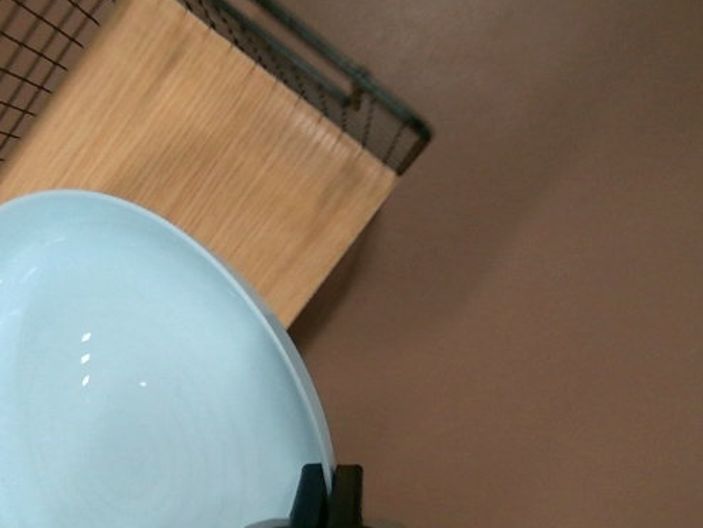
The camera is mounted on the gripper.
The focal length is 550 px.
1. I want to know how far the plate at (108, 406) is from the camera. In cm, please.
17.3 cm
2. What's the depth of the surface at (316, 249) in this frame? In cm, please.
26.4 cm
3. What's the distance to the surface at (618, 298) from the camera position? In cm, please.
42.5 cm
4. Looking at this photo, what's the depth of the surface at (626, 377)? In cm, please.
42.9 cm
